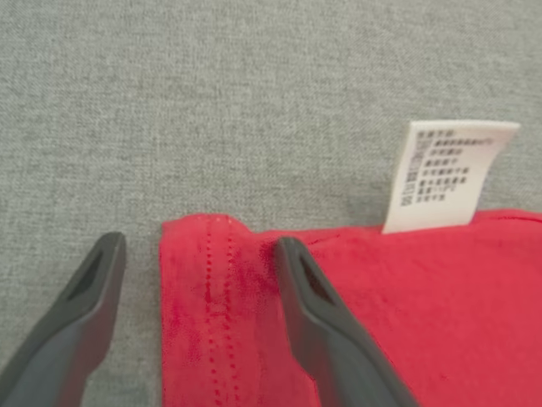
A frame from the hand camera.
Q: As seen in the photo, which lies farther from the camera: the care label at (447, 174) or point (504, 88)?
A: Point (504, 88).
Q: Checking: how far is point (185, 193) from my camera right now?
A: 11.7 cm.
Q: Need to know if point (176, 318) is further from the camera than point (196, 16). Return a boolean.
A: False
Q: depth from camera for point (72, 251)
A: 10.2 cm.
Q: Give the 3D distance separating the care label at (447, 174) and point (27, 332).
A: 11.5 cm.
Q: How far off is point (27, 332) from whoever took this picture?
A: 9.1 cm.
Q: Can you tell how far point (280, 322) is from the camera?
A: 10.8 cm.
